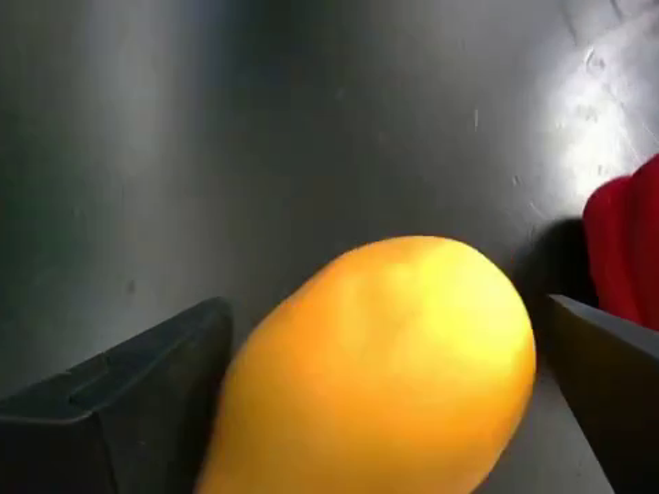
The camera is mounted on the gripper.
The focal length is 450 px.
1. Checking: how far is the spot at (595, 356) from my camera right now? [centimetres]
Approx. 8.4 cm.
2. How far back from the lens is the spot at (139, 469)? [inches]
Approx. 2.7 in.
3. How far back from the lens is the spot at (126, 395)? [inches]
Approx. 2.6 in.
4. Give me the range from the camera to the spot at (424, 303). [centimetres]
Approx. 8.6 cm.
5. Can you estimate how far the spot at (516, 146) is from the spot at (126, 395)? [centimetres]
Approx. 17.4 cm.
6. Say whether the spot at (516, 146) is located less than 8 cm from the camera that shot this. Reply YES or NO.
NO.
